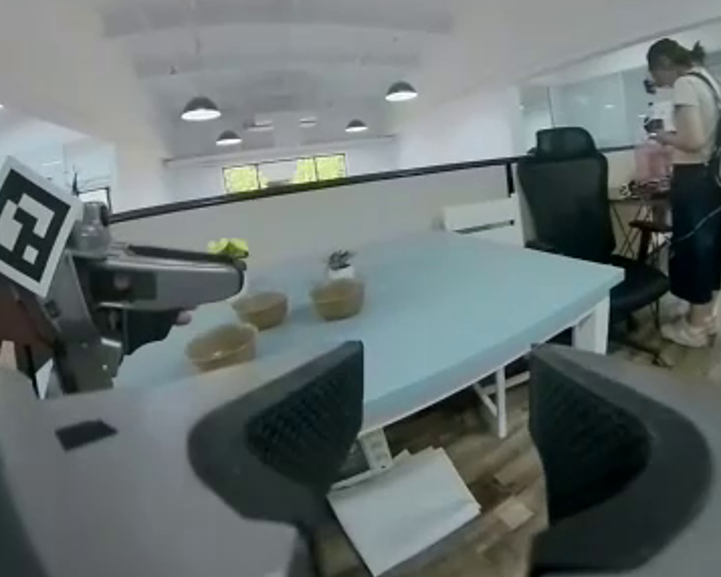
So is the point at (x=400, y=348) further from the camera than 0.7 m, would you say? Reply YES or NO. NO
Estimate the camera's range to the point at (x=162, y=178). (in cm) 546.0 cm
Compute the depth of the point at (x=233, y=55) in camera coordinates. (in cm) 397.3 cm
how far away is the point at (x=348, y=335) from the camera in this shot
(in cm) 55.5 cm
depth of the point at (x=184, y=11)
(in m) 2.860 m
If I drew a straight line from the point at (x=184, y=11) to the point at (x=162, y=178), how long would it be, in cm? 327.0 cm
